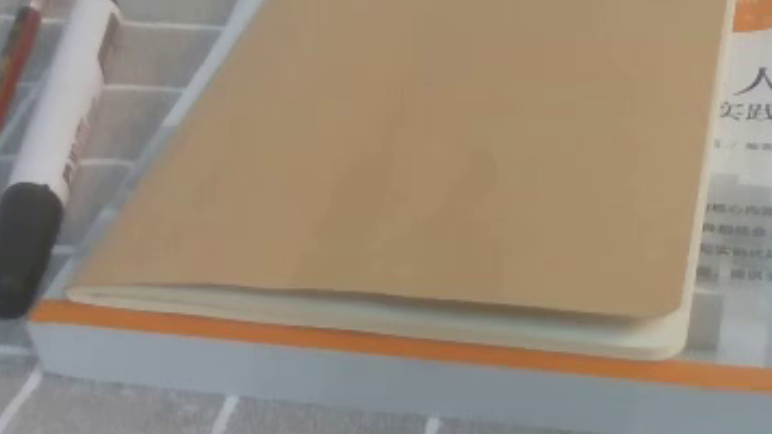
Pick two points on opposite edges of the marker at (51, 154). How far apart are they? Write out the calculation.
Actual size ~ 1.5 cm
Endpoints: (22, 144), (77, 163)
Size in pixels = sqrt((77 - 22)**2 + (163 - 144)**2) = 58 px
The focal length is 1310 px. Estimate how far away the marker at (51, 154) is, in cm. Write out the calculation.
Distance = focal length * actual size / size in pixels = 1310 * 1.5 / 58 = 33.9 cm
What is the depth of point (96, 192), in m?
0.36
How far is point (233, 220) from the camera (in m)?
0.31
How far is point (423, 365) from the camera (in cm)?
28.9
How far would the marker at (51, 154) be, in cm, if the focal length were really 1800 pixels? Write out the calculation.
Distance = focal length * actual size / size in pixels = 1800 * 1.5 / 58 = 46.6 cm
